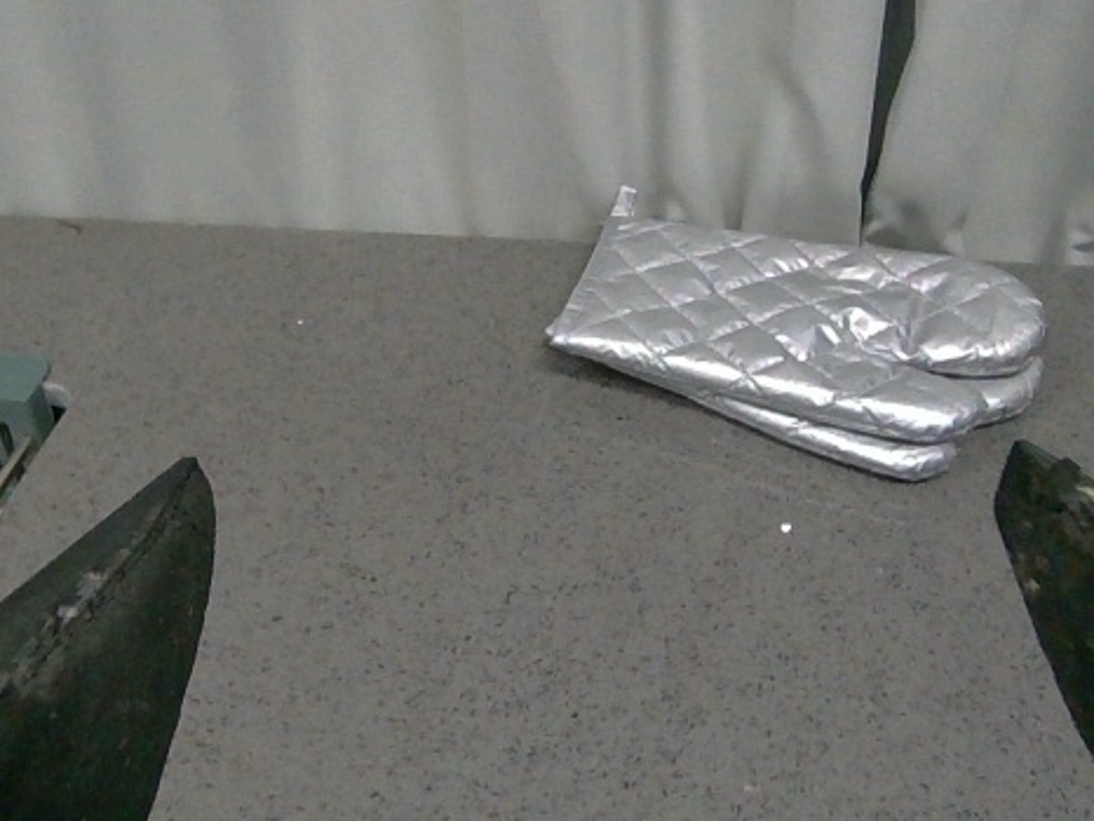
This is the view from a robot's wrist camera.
| the oven mitts depth (metres) | 0.509 |
| length (the oven mitts) (metres) | 0.255 |
